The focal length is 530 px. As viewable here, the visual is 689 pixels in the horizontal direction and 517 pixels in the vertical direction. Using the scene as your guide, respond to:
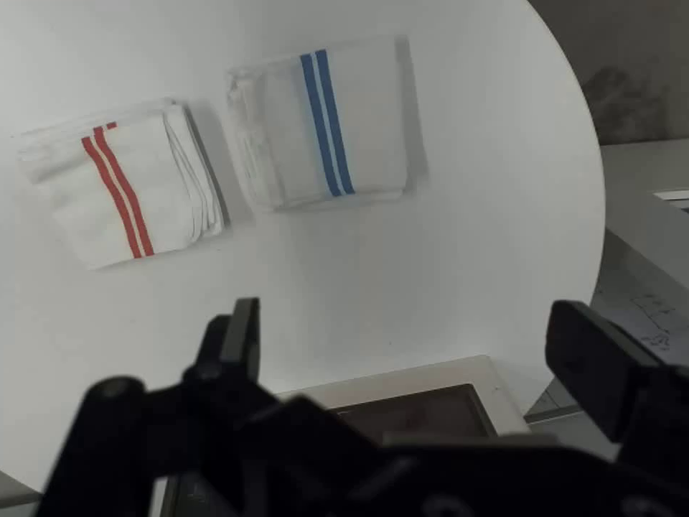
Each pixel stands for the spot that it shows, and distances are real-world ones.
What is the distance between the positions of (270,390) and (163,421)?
645mm

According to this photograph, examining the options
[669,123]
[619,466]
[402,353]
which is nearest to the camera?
[619,466]

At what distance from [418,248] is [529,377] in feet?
0.92

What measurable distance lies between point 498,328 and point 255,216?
36.1 cm

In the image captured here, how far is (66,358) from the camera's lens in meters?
0.67

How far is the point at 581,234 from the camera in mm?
674

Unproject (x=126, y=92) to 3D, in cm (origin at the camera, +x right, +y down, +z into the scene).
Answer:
(-22.3, -17.0, 52.3)

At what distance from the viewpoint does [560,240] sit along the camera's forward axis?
67.1 cm

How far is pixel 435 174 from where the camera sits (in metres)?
0.60

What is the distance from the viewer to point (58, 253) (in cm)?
59.5

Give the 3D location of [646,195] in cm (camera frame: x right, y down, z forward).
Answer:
(61.8, -12.9, 113.9)

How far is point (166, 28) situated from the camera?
0.50m

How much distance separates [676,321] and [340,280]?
89.9 cm

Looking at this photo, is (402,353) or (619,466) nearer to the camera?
(619,466)

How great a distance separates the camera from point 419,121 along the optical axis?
574mm

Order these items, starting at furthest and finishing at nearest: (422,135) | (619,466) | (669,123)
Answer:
(669,123), (422,135), (619,466)

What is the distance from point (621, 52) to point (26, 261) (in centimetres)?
149.1

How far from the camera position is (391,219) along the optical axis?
24.62 inches

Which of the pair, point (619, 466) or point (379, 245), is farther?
point (379, 245)

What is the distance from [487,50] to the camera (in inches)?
21.69

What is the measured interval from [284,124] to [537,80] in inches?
10.73

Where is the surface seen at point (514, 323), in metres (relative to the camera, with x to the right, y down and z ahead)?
(0.225, 0.087, 0.724)

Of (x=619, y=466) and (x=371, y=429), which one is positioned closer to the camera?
(x=619, y=466)
